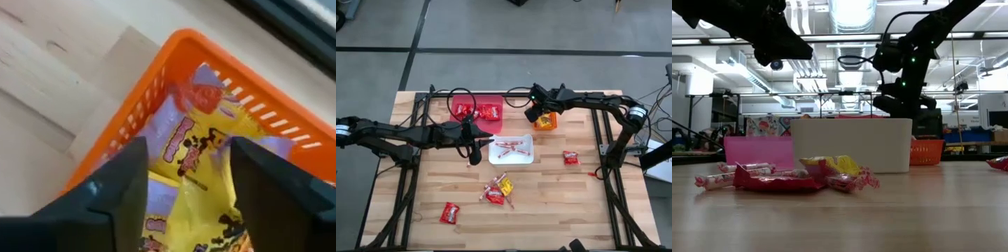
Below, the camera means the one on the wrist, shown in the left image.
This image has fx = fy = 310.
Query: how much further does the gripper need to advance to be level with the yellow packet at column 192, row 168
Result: Approx. 3.2 centimetres.
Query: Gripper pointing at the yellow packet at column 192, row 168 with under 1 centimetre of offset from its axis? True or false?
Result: False.
